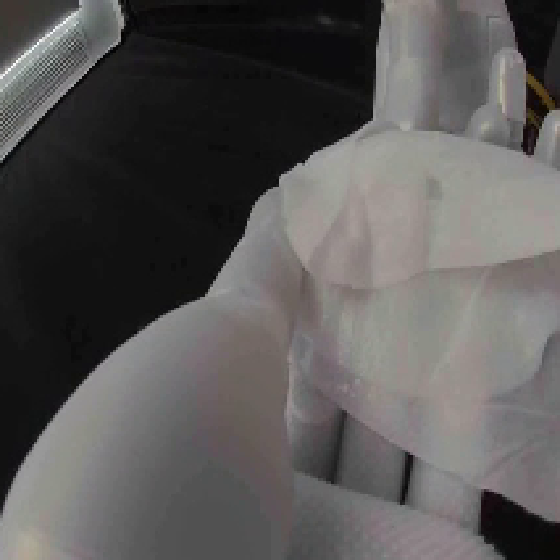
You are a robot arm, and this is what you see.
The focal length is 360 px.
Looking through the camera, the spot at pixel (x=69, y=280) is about 79cm away.
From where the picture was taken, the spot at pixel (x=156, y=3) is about 125cm away.
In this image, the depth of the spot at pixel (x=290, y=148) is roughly 93cm.
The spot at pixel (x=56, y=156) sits 101cm from the camera.
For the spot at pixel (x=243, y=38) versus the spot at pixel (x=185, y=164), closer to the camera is the spot at pixel (x=185, y=164).
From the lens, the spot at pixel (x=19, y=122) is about 104cm away.
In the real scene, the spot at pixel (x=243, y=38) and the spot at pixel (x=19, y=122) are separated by 87cm, point to point.
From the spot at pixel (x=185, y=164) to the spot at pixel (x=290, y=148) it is 29cm.
